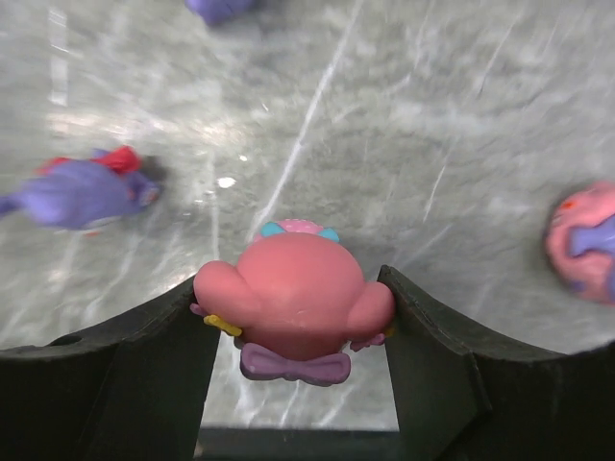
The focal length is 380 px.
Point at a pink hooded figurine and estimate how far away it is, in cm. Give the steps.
Position in the image: (295, 298)
Edge pixels: (243, 253), (350, 368)
Size in the image = √((350 - 243)² + (368 - 253)²) = 157 px
Actual size ≈ 4.5 cm
Distance from the camera = focal length · actual size / size in the image = 380 · 4.5 / 157 = 10.9 cm
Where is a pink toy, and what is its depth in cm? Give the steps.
Position in the image: (579, 242)
Edge pixels: (580, 191), (580, 296)
Size in the image = 296 - 191 = 105 px
Actual size ≈ 5.4 cm
Distance from the camera = focal length · actual size / size in the image = 380 · 5.4 / 105 = 19.5 cm
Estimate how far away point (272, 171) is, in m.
0.196
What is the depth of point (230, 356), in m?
0.204
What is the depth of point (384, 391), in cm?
21.0
